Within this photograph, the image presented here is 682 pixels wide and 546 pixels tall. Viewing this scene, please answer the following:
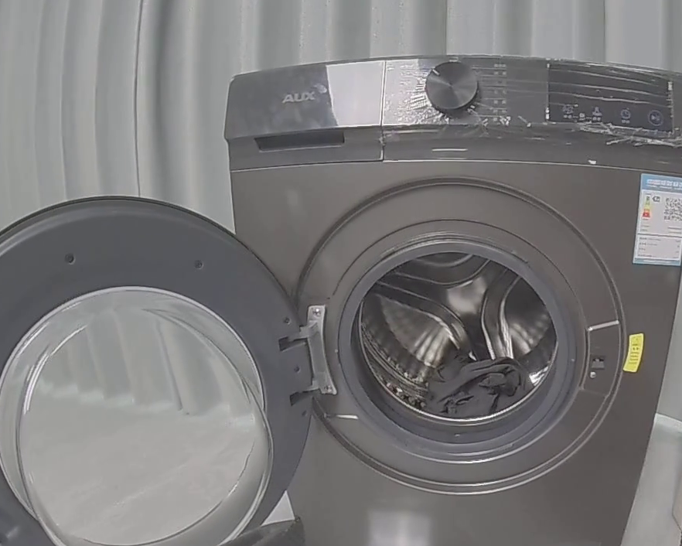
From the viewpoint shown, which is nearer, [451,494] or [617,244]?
[617,244]

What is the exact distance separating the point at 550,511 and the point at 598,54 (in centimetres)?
102.4

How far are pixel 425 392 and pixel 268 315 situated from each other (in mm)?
342

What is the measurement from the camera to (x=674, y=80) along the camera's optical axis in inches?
13.26

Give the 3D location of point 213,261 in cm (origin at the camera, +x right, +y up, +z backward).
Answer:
(-13.9, 1.4, -45.6)

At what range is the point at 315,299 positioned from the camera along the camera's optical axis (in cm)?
56.3

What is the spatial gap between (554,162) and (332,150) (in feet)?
0.862

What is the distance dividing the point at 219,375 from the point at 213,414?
53 millimetres

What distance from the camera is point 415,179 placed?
0.470 m

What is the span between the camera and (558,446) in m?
0.479

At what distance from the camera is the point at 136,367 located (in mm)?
420

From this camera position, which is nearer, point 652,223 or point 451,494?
point 652,223

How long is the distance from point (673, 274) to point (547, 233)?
0.566ft

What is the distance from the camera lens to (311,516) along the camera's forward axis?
26.05 inches

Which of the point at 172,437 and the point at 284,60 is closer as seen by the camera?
the point at 172,437

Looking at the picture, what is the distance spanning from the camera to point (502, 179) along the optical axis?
43.3cm

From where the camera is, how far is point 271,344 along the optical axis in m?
0.507

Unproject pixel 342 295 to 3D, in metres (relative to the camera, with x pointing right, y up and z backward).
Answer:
(0.001, -0.029, -0.547)

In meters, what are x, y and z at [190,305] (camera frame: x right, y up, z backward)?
(-0.163, -0.032, -0.446)

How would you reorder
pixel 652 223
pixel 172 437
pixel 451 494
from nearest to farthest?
pixel 652 223 < pixel 172 437 < pixel 451 494

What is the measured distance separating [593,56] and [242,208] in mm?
867

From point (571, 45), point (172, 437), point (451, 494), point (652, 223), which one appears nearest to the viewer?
point (652, 223)

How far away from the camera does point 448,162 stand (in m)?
0.450
